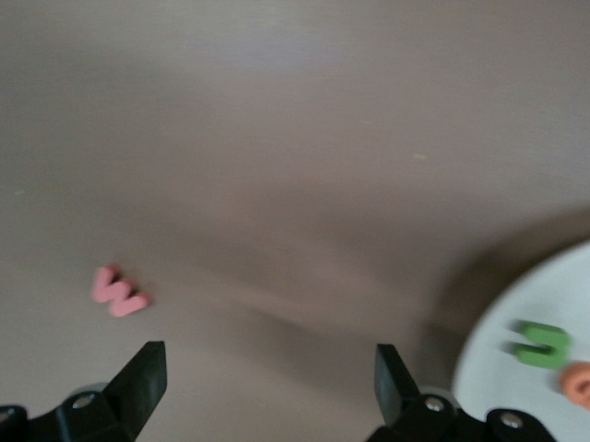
- range to pixel [293, 273] (inches): 8.4
- pixel [327, 206] distance from pixel [293, 273] (inches): 1.8
- pixel [553, 273] camera distance (inches): 7.1
- deeper object, pixel [469, 289] vs pixel [30, 409]: pixel [30, 409]
- camera range to pixel [327, 206] (inches): 7.9
- pixel [171, 149] distance to camera (inches): 8.0
- measured depth of pixel [251, 278] (inches): 8.6
